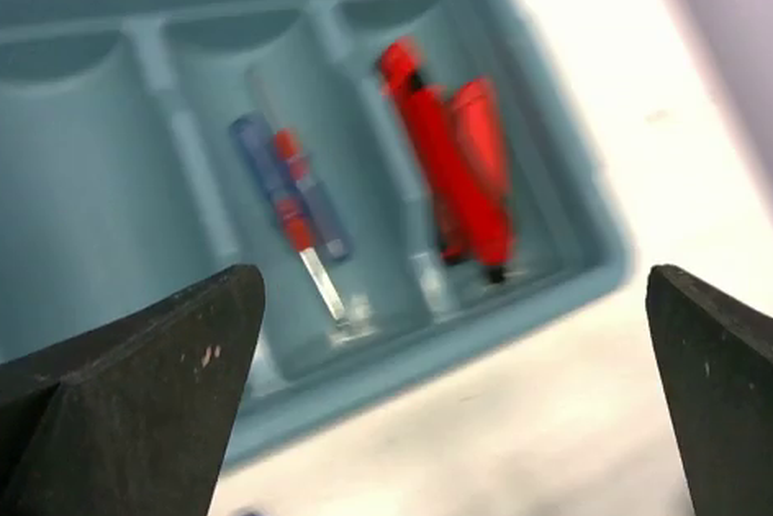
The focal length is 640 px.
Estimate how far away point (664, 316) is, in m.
0.137
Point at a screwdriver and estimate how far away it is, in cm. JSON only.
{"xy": [253, 135], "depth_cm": 44.2}
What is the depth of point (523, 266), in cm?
49.1
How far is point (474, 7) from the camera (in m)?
0.500
